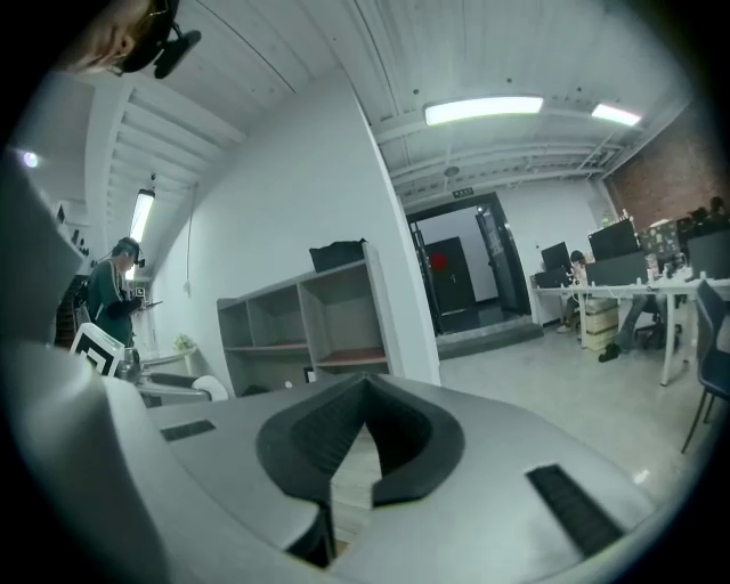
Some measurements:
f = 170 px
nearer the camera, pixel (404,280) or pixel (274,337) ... pixel (404,280)
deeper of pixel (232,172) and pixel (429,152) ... pixel (429,152)
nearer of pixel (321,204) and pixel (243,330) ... pixel (321,204)
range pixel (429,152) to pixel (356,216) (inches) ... 78.2
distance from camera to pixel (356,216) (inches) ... 24.6
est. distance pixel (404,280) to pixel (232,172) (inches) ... 60.9
